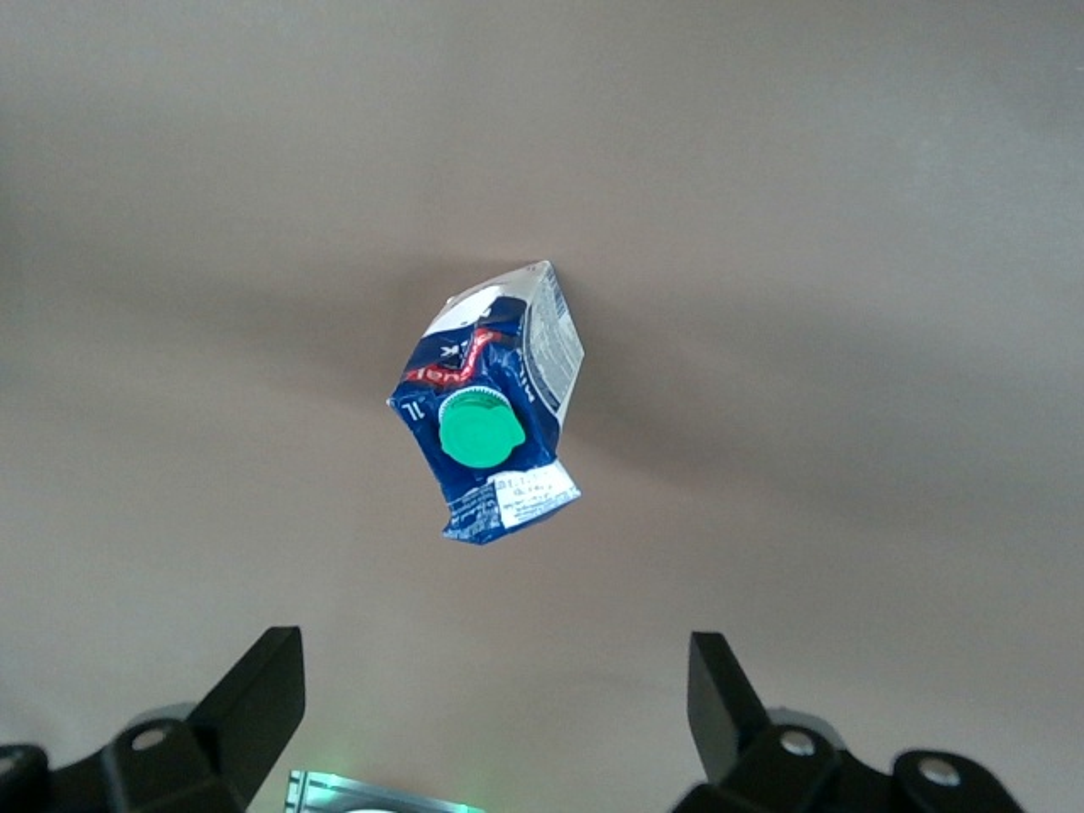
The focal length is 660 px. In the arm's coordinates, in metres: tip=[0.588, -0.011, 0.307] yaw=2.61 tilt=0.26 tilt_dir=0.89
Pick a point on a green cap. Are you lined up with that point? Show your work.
Green cap: pixel (480, 424)
Where the gripper would land: (528, 452)
Offset right in the picture ≈ -0.019 m
Offset up in the picture ≈ 0.014 m
Picture right, in the arm's axes = (cos(yaw), sin(yaw)) = (cos(2.61), sin(2.61)) = (-0.862, 0.507)
Picture up, in the arm's axes = (-sin(yaw), cos(yaw)) = (-0.507, -0.862)
Move = offset right * picture right + offset up * picture up = -0.019 * (-0.862, 0.507) + 0.014 * (-0.507, -0.862) = (0.009, -0.022) m
Target = tip + move = (0.588, -0.011) + (0.009, -0.022) = (0.597, -0.033) m
Distance to move = sqrt(0.009^2 + (-0.022)^2) = 0.024 m
Lined up (within 0.02 m)? 0.024 >= 0.02, so no
